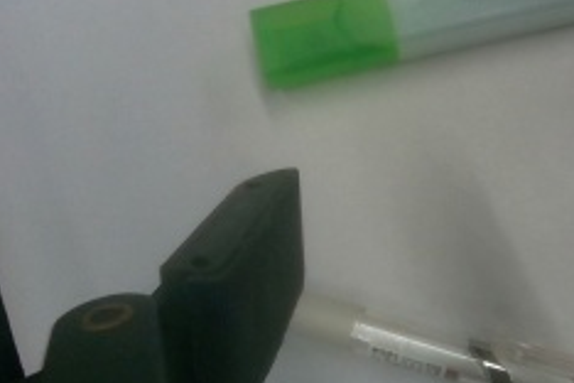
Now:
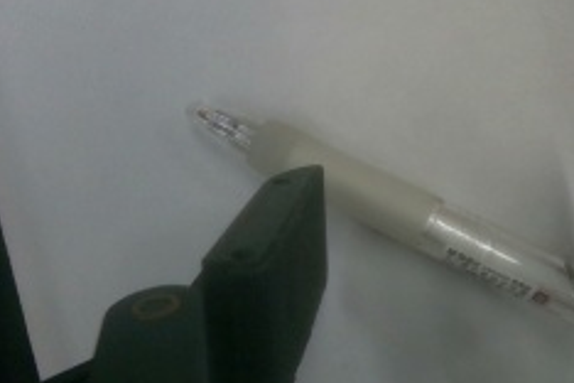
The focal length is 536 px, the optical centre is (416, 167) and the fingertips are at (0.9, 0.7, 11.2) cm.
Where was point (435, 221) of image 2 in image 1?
[359, 325]
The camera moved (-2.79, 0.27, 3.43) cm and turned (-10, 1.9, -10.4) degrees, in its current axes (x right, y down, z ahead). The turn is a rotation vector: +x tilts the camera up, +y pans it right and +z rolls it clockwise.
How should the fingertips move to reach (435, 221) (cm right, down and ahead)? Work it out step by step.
Same point in image 1: (359, 325)
Lens distortion: small
Without the rotation = (359, 325) rotated by (10, -1.9, 10.4) degrees = (325, 214)
Disparity in x = 325 - 435 = -110 px
Pixels from centre = 325 - 416 = -91 px
Depth = (focal length * move right - pixels from centre * move ahead) / disparity = (536 * (-2.79) - (-91) * 3.43) / (-110) = (-1495.44 - (-312.13)) / (-110) = -1183.31 / (-110) = 10.8 cm
Right of the camera = (x - centre x) * depth / focal length = (435 - 416) * 10.8 / 536 = 0.4 cm
Down from the camera = (y - centre y) * depth / focal length = (221 - 167) * 10.8 / 536 = 1.1 cm
Offset = (right, down, depth) - fingertips = (0.4, 1.1, 10.8) - (0.9, 0.7, 11.2) = (-0.5, 0.4, -0.4) cm
Would closing now pinch that exact spot? yes
